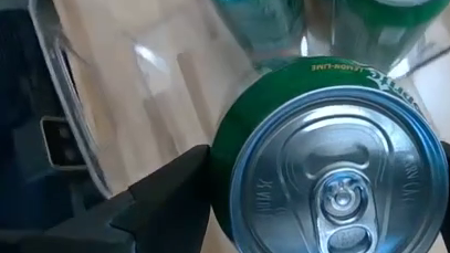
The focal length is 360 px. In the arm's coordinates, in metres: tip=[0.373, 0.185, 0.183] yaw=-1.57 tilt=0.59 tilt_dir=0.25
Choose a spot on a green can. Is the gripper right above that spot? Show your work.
Green can: pixel (330, 181)
Spot straight below the gripper: (310, 160)
Offset right in the image: about 0.007 m
Offset up in the image: about -0.006 m
Image right, in the arm's axes = (cos(yaw), sin(yaw)) = (cos(-1.57), sin(-1.57)) = (0.001, -1.000)
Image up, in the arm's axes = (-sin(yaw), cos(yaw)) = (1.000, 0.001)
Move = offset right * image right + offset up * image up = 0.007 * (0.001, -1.000) + (-0.006) * (1.000, 0.001) = (-0.006, -0.007) m
Goal = tip + move = (0.373, 0.185) + (-0.006, -0.007) = (0.367, 0.178) m
Length of the move = sqrt((-0.006)^2 + (-0.007)^2) = 0.009 m
Lined up (within 0.02 m)? 0.009 < 0.02, so yes
